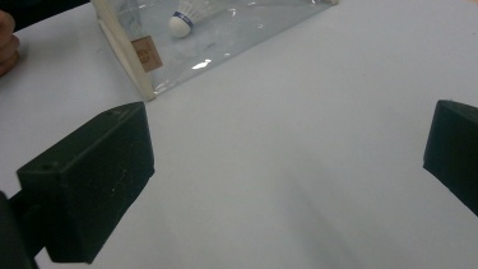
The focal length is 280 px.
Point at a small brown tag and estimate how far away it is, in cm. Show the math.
Position in the image: (144, 45)
Opposite edges: (141, 39), (154, 68)
Size in the image = sqrt((154 - 141)^2 + (68 - 39)^2) = 32 px
True size ≈ 2.8 cm
Distance = focal length * true size / size in the image = 280 * 2.8 / 32 = 24.5 cm
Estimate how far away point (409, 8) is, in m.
0.31
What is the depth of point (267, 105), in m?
0.24
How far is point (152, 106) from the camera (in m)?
0.27
